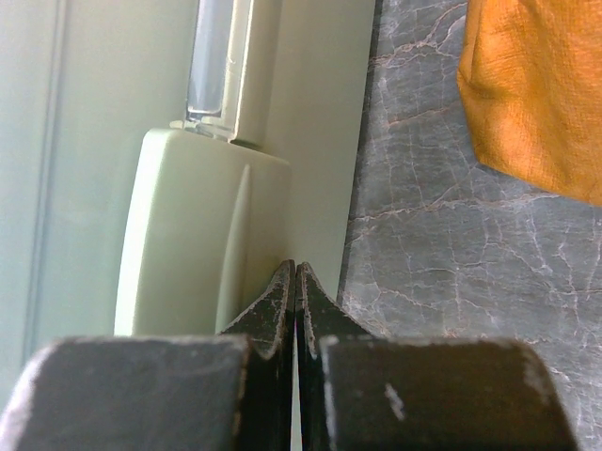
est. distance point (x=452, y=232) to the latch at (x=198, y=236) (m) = 0.123
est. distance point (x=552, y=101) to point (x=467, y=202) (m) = 0.060
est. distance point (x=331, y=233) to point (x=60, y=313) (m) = 0.127
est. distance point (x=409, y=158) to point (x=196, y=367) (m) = 0.180
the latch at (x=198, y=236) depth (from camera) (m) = 0.114
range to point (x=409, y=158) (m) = 0.193
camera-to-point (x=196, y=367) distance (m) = 0.033
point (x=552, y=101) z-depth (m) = 0.124
